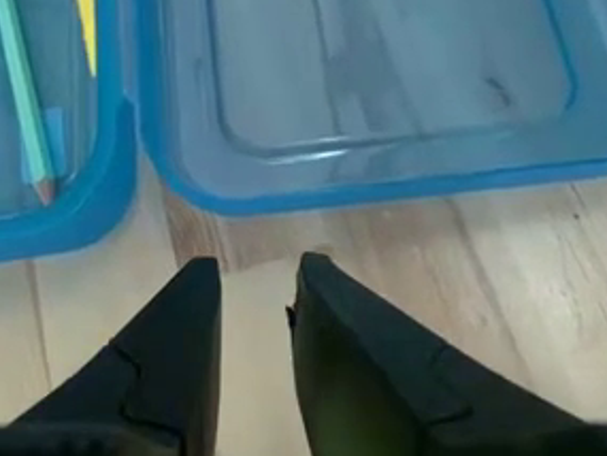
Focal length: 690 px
What is the true 3D distance from the point at 145,346 to the point at 231,160? (Unit: cm) Answer: 13.0
What's the range from the camera to the point at 145,346? (Unit: cm) Answer: 7.3
What is the distance between the camera and the point at 228,248? (Unit: cm) Answer: 19.6
Please compare the point at 307,177 and the point at 341,342 and say which is nearer to the camera. Answer: point at 341,342
Compared with the point at 39,435, is the point at 354,391 closer to the camera? Write 1 for yes and 0 for no. Answer: 0
Find the depth of the point at 231,160. (Unit: cm) Answer: 19.9
